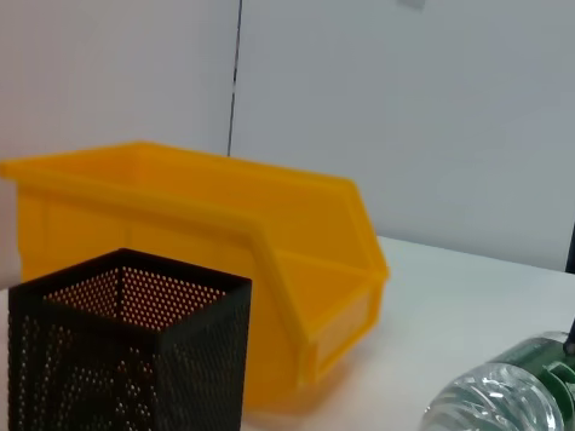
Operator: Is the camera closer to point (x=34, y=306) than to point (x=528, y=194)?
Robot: yes
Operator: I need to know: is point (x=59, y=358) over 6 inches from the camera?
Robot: yes
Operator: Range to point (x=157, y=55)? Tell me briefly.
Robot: 28.3 inches or so.
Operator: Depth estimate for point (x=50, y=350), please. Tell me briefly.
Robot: Roughly 11.2 inches.
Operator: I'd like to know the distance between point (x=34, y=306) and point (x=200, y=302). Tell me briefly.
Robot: It comes to 3.0 inches.
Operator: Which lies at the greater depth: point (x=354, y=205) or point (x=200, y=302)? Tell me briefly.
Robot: The more distant is point (x=354, y=205).
